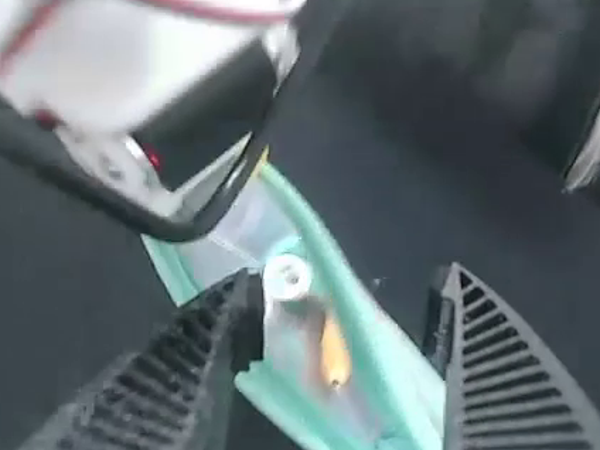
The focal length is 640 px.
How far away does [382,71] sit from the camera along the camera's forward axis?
48.5cm

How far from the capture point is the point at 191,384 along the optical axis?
0.331ft

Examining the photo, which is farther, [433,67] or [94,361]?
[433,67]

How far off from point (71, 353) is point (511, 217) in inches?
11.13

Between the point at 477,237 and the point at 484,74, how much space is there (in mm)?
140

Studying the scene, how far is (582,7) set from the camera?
376 millimetres

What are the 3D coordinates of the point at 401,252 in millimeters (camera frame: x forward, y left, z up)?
(393, -63, -17)

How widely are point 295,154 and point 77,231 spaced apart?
143 millimetres

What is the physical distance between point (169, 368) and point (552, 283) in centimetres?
34.7

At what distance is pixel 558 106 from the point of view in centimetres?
44.8

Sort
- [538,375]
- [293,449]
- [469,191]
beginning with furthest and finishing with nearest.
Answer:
1. [469,191]
2. [293,449]
3. [538,375]

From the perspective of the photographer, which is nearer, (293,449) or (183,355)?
(183,355)

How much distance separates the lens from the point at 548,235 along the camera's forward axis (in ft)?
1.381

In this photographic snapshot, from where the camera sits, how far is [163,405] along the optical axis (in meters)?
0.097

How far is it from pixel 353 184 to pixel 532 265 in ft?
0.419

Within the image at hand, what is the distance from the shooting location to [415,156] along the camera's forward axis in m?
0.442

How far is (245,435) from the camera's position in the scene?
31.5 cm

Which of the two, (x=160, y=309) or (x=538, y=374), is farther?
(x=160, y=309)

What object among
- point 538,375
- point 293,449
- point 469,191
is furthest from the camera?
point 469,191

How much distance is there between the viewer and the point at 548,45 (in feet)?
1.362

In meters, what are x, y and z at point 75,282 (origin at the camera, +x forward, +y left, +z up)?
(0.346, 0.118, -0.030)

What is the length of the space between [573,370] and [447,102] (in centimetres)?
21.6

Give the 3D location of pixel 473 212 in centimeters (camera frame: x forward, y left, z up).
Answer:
(42.2, -11.6, 0.8)
